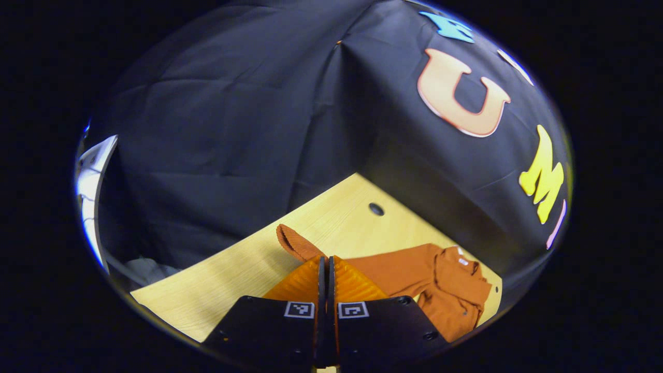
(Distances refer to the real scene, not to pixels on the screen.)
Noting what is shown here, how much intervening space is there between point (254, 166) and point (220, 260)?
41.0 centimetres

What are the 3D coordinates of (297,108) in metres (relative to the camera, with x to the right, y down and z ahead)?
(-0.105, -0.301, 0.469)

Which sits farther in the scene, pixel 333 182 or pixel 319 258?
pixel 333 182

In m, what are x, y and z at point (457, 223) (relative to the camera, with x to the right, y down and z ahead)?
(0.451, 0.133, 0.448)

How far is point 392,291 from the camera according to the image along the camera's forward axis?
9.51 inches

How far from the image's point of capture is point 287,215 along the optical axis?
1.046ft

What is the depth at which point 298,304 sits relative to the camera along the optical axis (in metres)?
0.061

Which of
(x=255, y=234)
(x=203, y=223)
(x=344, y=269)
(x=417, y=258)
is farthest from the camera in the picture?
(x=203, y=223)

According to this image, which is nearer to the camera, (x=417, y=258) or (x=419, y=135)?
(x=417, y=258)

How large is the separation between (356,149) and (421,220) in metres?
0.365

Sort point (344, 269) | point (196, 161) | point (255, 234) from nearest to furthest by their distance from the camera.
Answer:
point (344, 269) → point (255, 234) → point (196, 161)

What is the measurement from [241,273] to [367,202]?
0.390 metres

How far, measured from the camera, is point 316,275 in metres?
0.101

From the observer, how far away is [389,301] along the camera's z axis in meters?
0.062

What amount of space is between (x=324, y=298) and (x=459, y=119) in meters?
0.541

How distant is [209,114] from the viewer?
331 mm

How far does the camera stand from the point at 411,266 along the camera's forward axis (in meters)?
0.308

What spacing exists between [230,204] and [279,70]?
0.558m

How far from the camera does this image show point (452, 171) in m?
0.393

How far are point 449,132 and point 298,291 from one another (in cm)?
52.1

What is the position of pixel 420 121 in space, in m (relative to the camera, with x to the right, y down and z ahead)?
(0.259, -0.223, 0.386)

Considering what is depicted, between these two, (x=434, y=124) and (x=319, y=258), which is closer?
(x=319, y=258)

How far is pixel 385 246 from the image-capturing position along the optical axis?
35.1 centimetres
